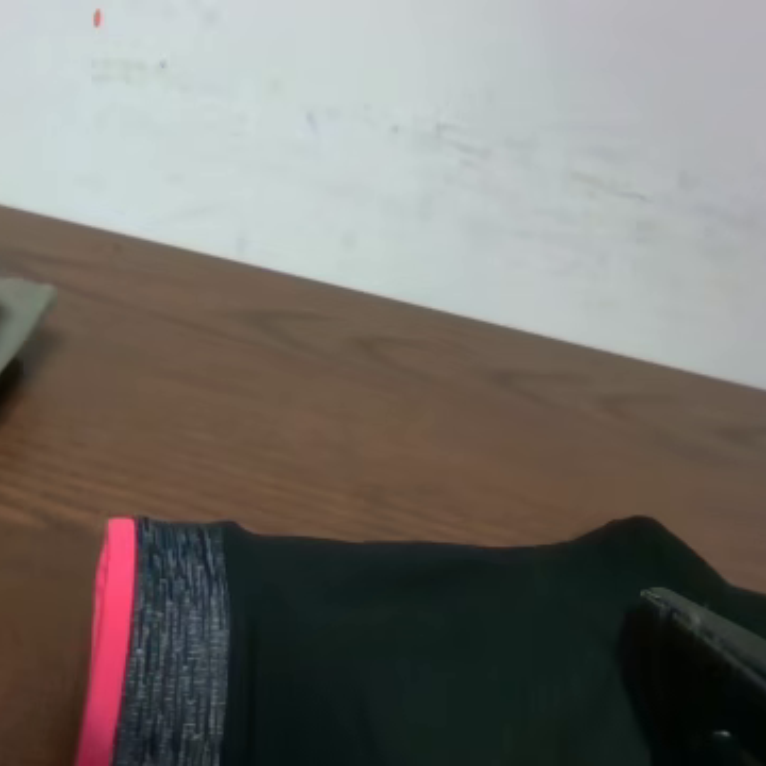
Along the tool axis, the black fabric at (426, 652) sits beyond the tool tip by 132 millimetres.
To center the black fabric at (426, 652) on the tool axis, the gripper moves 51 millimetres right and 147 millimetres down.
